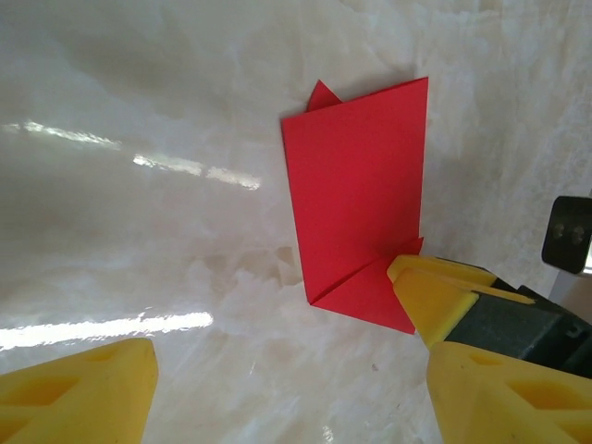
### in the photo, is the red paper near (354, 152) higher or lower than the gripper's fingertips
In the photo, the red paper near (354, 152) appears higher than the gripper's fingertips.

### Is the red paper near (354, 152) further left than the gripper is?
no

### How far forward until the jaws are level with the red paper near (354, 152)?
That'd be 0.108 m.

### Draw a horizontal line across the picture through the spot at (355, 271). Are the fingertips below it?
Yes.

